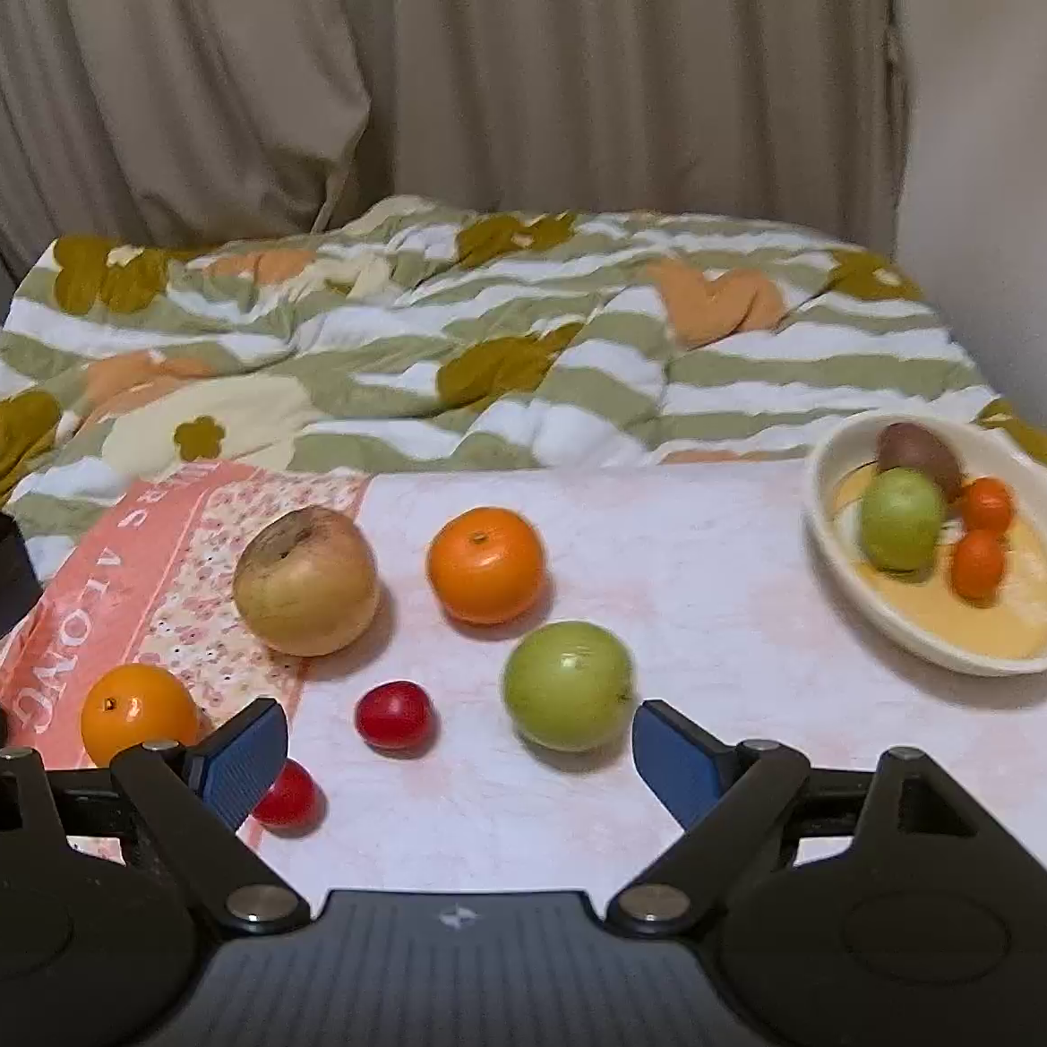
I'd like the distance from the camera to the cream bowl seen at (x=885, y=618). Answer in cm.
25.9
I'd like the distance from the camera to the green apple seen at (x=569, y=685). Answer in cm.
25.0
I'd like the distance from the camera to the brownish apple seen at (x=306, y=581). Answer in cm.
29.1
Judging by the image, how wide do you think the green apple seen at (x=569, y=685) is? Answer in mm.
54
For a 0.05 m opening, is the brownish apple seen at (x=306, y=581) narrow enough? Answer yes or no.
no
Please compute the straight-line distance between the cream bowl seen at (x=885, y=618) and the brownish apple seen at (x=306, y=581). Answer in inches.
10.4
